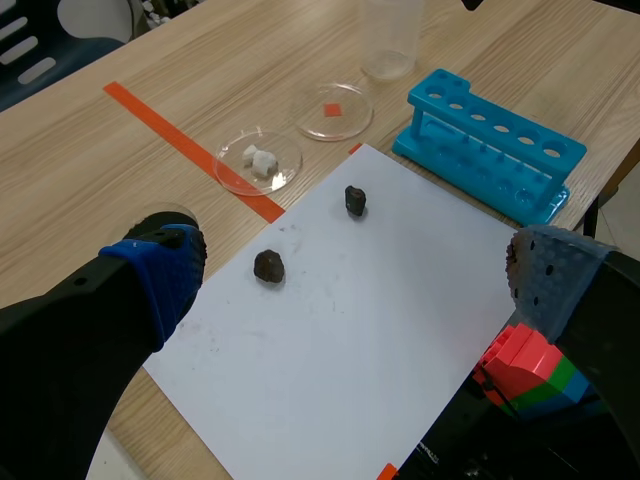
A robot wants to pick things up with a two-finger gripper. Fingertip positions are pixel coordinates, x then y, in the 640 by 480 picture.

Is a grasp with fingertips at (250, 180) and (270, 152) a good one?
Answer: Yes

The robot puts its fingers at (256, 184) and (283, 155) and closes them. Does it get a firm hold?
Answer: Yes

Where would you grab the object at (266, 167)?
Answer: [[246, 143], [274, 183]]

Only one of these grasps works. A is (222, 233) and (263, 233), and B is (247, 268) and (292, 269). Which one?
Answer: B

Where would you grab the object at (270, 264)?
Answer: [[243, 279], [294, 260]]

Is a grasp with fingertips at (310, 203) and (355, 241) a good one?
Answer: No

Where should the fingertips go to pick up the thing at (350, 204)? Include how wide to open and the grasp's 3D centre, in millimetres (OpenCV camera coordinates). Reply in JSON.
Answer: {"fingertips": [[341, 221], [369, 193]], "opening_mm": 43, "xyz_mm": [30, -38, 371]}

